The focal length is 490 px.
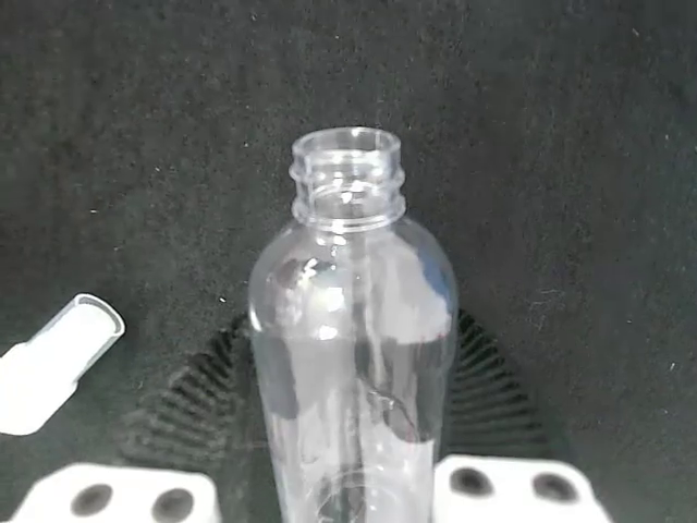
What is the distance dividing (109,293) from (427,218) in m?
0.109

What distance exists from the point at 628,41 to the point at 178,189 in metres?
0.159

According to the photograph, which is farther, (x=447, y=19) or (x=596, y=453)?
(x=596, y=453)

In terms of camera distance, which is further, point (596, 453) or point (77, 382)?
point (596, 453)

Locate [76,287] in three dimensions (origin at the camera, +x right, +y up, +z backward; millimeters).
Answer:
(-85, -10, -159)

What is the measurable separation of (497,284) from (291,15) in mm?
115

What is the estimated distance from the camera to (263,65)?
154 mm

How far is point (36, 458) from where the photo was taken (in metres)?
0.169

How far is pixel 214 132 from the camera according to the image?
156mm

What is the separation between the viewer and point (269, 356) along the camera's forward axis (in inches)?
4.37

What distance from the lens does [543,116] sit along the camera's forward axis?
0.170 m

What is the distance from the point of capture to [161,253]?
6.35 inches

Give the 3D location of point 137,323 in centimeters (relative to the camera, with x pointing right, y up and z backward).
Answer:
(-6.8, -2.2, -16.4)

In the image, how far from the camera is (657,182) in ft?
0.594

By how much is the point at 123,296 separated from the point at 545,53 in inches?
6.34

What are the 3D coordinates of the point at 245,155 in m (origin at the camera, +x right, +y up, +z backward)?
(-0.031, 0.032, -0.159)

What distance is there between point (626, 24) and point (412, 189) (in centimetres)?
9.1

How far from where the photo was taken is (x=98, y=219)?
0.513 ft

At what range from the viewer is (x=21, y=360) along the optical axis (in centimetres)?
14.7

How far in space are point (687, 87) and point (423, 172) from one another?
0.101 metres

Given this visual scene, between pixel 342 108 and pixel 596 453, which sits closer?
pixel 342 108
